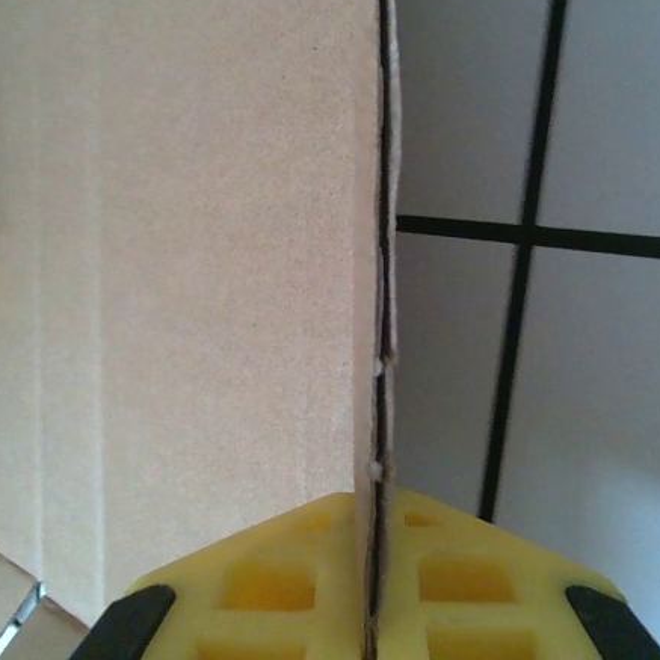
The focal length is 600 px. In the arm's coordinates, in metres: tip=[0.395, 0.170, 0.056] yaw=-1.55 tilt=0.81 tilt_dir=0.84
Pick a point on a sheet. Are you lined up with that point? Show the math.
Sheet: pixel (175, 237)
Spot straight below the gripper: (492, 470)
Error right in the picture ≈ -0.105 m
Error up in the picture ≈ 0.062 m
Picture right, in the arm's axes = (cos(yaw), sin(yaw)) = (cos(-1.55), sin(-1.55)) = (0.021, -1.000)
Picture up, in the arm's axes = (-sin(yaw), cos(yaw)) = (1.000, 0.021)
Move = error right * picture right + error up * picture up = -0.105 * (0.021, -1.000) + 0.062 * (1.000, 0.021) = (0.060, 0.106) m
New position = tip + move = (0.395, 0.170) + (0.060, 0.106) = (0.455, 0.276) m
Distance to move = sqrt(0.060^2 + 0.106^2) = 0.122 m
Lined up (within 0.02 m)? 0.122 >= 0.02, so no
